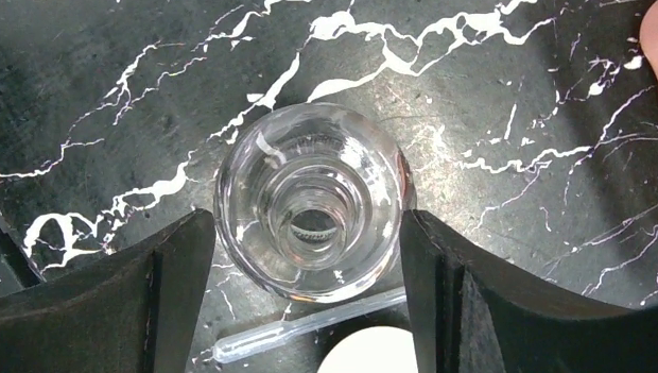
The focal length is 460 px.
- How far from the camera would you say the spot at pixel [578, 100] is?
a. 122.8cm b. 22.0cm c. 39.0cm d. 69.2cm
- b.
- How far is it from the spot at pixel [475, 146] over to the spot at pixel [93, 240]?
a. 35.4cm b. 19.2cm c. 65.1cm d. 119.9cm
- b.
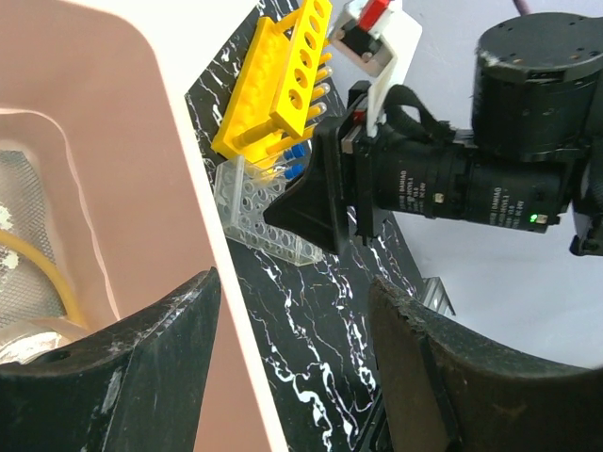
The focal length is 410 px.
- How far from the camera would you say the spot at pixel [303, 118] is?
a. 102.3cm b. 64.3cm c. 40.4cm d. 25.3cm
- c.
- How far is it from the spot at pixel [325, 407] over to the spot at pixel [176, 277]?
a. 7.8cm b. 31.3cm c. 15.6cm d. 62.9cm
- b.
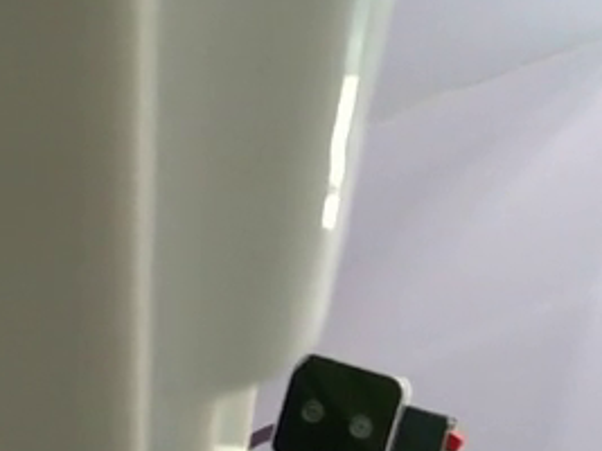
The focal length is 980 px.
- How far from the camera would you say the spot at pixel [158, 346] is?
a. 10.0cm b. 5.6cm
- b.
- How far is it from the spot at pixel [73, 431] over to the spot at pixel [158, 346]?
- 0.9cm
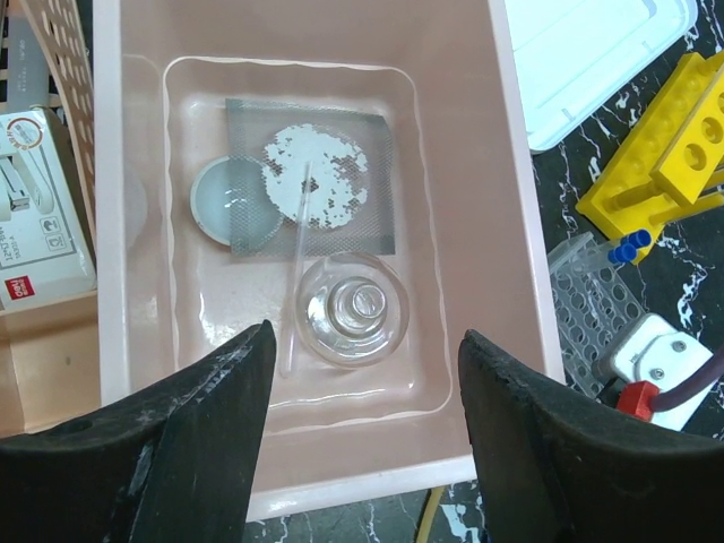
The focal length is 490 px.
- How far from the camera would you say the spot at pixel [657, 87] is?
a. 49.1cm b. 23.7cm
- a.
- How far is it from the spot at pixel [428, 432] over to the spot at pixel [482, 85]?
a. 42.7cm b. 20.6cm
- b.
